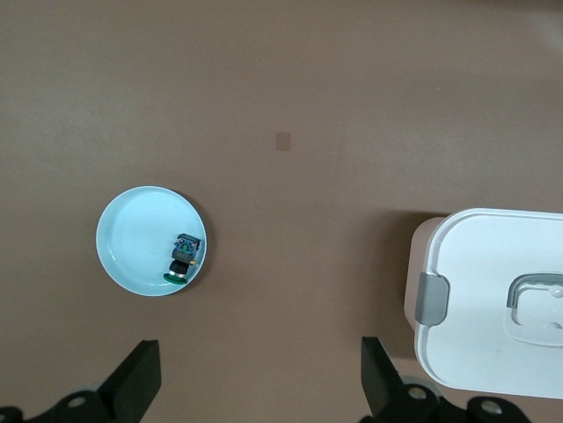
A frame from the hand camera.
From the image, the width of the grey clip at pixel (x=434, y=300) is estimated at 3.8 cm.
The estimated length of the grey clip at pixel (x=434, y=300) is 6.7 cm.
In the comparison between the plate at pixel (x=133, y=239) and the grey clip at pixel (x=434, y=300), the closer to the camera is the grey clip.
